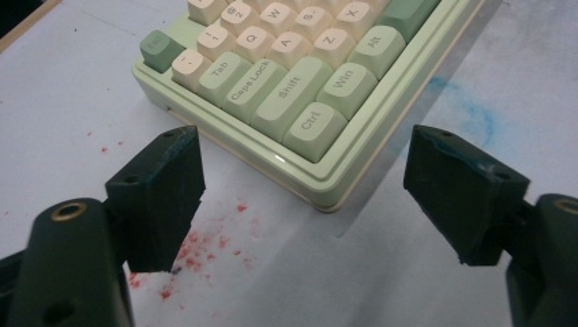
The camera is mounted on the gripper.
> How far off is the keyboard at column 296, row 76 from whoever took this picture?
13 centimeters
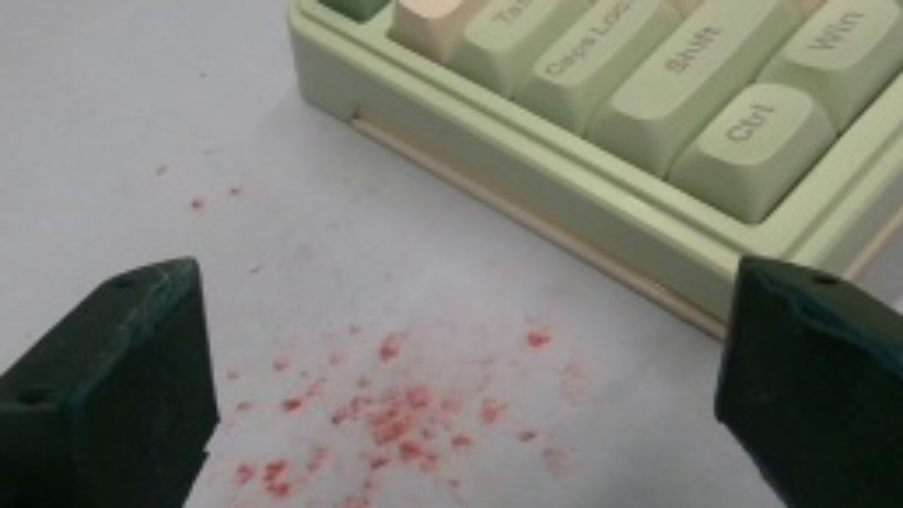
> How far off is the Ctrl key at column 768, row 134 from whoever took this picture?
12 centimeters
